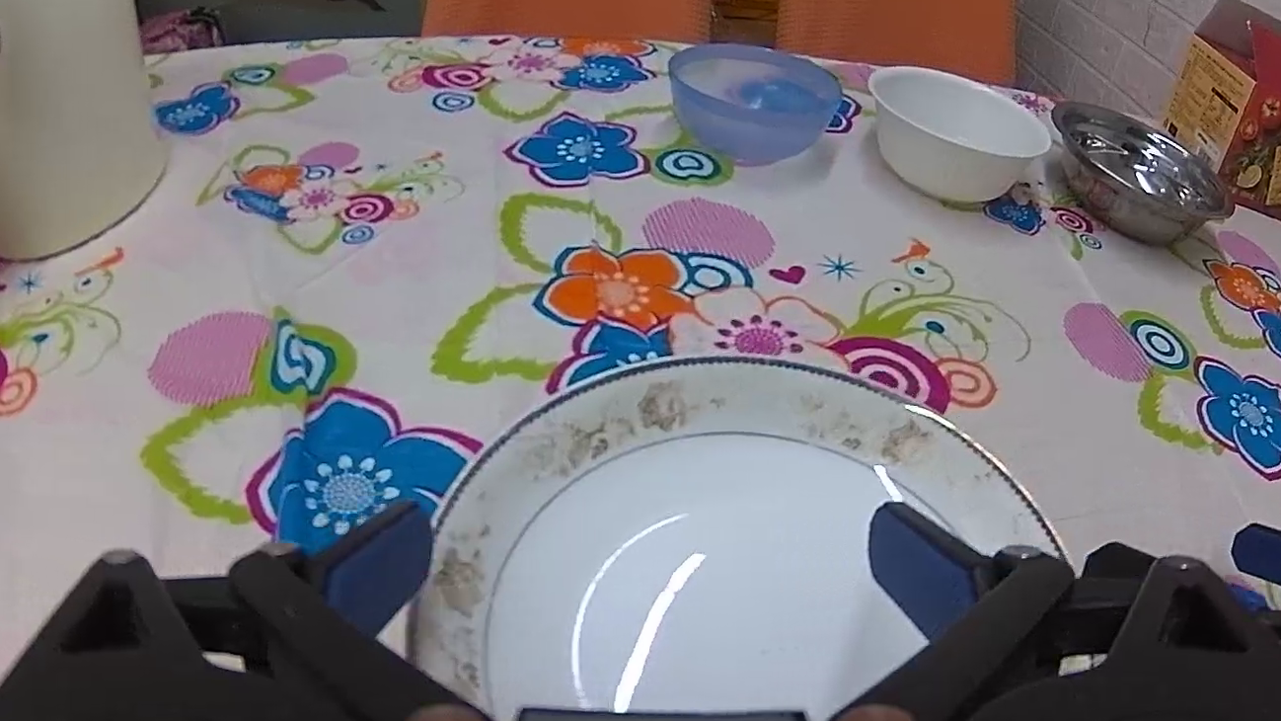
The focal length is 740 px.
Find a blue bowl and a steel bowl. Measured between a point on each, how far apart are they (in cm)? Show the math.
Blue bowl: pixel (731, 113), depth ≈ 36.8 cm
Steel bowl: pixel (1148, 162), depth ≈ 43.5 cm
Offset across the image ≈ 31.1 cm
Depth offset = 43.5 - 36.8 = 6.7 cm
Total distance = sqrt(offset across the image^2 + depth offset^2) = sqrt(31.1^2 + 6.7^2) = 31.8 cm
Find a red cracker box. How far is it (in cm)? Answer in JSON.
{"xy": [1280, 130], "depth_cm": 43.6}
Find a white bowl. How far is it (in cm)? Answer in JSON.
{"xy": [984, 157], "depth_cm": 35.6}
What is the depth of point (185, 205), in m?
0.325
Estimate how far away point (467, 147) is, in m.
0.390
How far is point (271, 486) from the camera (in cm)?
21.4
